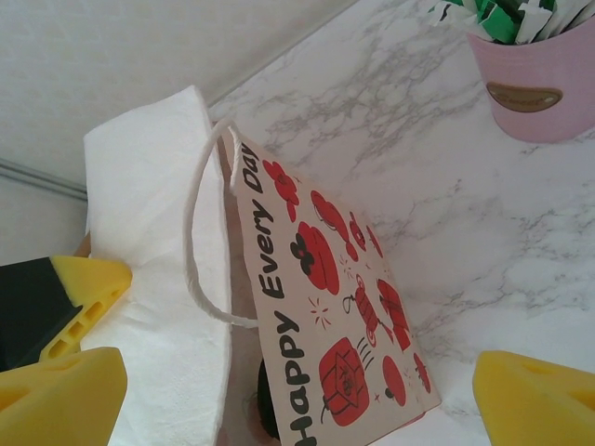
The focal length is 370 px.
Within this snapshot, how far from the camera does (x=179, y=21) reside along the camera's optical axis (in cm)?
57.2

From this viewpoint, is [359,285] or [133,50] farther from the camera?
[133,50]

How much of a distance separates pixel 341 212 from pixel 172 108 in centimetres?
19.8

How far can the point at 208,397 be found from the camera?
16.7cm

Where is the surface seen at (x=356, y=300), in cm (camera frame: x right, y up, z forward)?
(4.7, -5.9, 29.0)

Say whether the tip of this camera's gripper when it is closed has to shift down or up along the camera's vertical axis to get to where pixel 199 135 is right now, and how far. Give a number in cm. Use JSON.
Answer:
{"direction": "up", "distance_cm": 8.8}

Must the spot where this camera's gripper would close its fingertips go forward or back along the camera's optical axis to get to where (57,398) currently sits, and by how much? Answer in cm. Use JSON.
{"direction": "back", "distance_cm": 2.3}

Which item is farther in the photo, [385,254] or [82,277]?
[385,254]

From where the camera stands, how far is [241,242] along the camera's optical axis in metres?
0.21

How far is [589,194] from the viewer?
0.33 meters

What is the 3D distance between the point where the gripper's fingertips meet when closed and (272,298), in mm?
108

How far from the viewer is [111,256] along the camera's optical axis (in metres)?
0.22

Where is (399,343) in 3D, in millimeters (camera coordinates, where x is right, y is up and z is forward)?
(93, -107, 332)

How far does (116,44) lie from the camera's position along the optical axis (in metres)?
0.59

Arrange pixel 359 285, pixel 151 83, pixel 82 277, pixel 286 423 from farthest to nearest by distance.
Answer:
pixel 151 83 > pixel 359 285 > pixel 82 277 > pixel 286 423

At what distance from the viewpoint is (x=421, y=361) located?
1.188 ft

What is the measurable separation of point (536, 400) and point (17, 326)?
0.20 m

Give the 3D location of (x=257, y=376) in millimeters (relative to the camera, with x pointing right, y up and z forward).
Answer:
(-35, -132, 320)

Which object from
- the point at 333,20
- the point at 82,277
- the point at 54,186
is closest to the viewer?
the point at 82,277

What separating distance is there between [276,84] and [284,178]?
400 millimetres

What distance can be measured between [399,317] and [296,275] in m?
0.18

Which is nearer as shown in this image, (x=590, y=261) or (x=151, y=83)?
(x=590, y=261)

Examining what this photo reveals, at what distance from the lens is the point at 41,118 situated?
2.370 ft

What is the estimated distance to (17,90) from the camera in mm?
652

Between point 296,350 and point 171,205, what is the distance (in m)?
0.11

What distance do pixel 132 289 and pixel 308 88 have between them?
46.2 centimetres

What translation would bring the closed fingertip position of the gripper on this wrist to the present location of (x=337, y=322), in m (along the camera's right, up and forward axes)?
(0.027, -0.029, 0.151)
